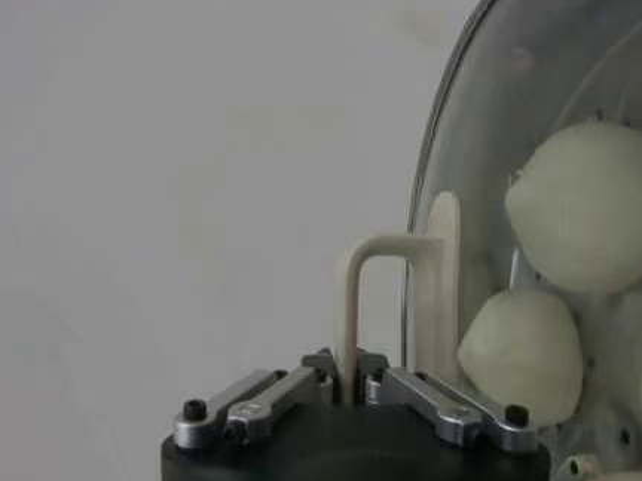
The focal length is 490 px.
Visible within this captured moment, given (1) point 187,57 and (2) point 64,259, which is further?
(1) point 187,57

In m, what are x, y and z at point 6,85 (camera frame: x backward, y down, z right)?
(-0.483, -0.155, -0.314)

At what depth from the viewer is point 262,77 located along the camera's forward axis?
518mm

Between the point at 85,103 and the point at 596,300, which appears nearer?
the point at 596,300

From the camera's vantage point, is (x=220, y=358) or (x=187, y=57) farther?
(x=187, y=57)

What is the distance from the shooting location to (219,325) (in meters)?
0.475

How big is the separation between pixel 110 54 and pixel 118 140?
0.094 meters

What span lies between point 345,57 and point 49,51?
30.6cm

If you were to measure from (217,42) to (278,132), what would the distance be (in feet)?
0.390

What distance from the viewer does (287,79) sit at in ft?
1.710

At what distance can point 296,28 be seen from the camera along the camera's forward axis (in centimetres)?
53.1

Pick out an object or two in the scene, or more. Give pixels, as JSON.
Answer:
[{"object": "cover", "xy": [440, 281]}]

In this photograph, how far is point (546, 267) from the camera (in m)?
0.226

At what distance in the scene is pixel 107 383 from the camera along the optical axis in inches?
17.98

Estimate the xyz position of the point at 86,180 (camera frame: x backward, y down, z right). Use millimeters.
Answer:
(-482, -60, -232)

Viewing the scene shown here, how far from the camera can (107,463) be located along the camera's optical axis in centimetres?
44.6

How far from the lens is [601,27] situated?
0.213m

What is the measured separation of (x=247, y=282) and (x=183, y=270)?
0.063 m
